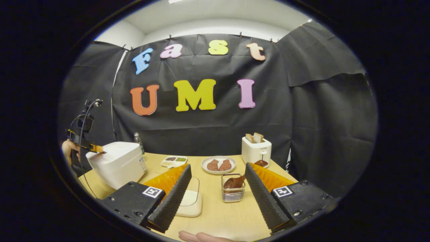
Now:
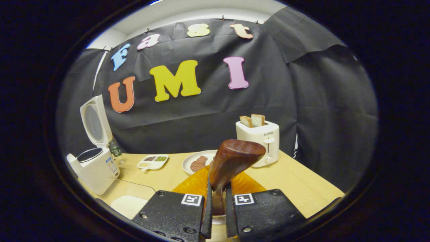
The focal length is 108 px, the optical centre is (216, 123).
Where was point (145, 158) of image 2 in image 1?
[166, 158]
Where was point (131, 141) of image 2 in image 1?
[149, 142]
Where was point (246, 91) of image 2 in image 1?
[253, 110]
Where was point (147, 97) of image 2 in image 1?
[168, 105]
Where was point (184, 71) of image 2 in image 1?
[204, 88]
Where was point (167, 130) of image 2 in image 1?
[184, 136]
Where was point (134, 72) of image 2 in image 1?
[158, 81]
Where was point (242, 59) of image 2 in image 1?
[252, 81]
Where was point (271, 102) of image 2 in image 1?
[272, 121]
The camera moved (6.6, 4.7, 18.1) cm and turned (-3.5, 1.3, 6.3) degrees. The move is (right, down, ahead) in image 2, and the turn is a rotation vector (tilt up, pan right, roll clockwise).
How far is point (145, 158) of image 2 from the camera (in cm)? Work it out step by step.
In image 1: (166, 158)
Lens distortion: too large to triangulate
Depth by eye ≈ 48.4 cm
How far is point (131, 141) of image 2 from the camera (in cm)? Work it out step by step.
In image 1: (149, 142)
Lens distortion: too large to triangulate
Depth by eye ≈ 67.0 cm
